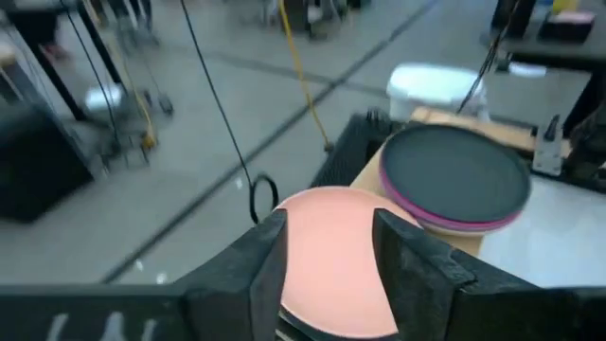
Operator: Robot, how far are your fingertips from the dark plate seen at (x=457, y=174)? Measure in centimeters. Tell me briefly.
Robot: It measures 37.1 centimetres.
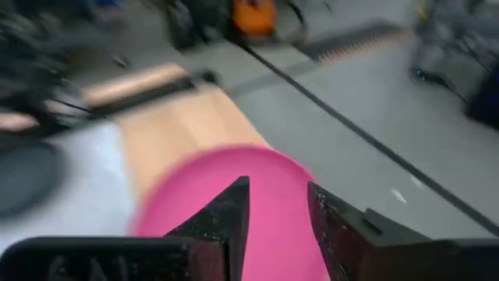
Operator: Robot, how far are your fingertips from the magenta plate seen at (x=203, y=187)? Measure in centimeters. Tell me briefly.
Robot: It measures 19.0 centimetres.
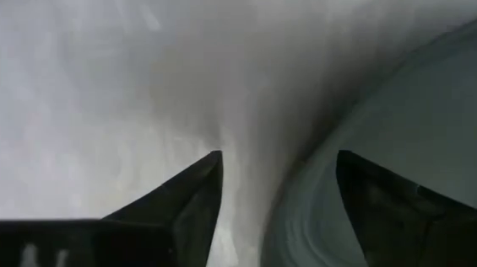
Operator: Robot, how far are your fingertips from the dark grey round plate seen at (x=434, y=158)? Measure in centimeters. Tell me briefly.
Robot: It measures 7.7 centimetres.
